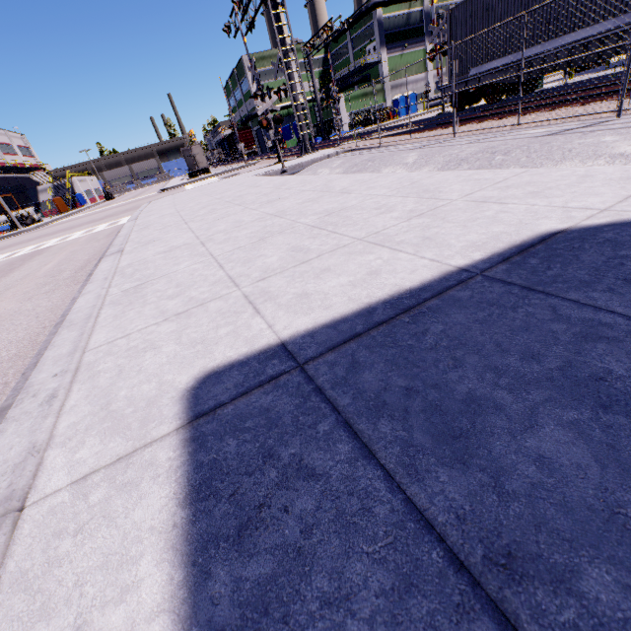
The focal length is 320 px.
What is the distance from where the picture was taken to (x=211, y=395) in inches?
61.9

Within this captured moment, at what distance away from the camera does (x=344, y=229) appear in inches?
138

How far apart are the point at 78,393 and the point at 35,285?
6347 mm

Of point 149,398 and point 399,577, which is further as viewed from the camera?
point 149,398

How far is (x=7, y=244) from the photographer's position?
20859 millimetres

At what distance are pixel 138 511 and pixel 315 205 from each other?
471 cm

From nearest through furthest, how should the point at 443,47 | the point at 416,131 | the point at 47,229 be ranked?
1. the point at 416,131
2. the point at 443,47
3. the point at 47,229

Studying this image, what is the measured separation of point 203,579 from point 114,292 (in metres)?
3.51

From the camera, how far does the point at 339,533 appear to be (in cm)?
90

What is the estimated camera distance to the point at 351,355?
157 cm

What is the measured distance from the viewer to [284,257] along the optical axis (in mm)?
3166

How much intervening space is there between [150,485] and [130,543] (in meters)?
0.20

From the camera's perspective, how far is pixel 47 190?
5572cm

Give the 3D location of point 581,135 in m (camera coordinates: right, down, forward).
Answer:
(4.57, -3.09, 5.42)

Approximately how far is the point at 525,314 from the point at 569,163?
4747mm

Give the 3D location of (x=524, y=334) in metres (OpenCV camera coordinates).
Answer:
(0.93, 0.09, 1.40)

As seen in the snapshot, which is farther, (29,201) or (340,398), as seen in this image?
(29,201)

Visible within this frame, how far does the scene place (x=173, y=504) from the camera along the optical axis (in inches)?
43.6

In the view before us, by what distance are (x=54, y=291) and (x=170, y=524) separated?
6.23m

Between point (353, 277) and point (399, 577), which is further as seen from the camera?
point (353, 277)

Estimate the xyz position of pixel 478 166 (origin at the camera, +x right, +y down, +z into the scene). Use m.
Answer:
(3.14, -2.87, 6.06)

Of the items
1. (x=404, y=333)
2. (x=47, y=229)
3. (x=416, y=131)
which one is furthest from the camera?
(x=47, y=229)

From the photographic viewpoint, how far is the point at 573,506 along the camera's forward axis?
0.82m
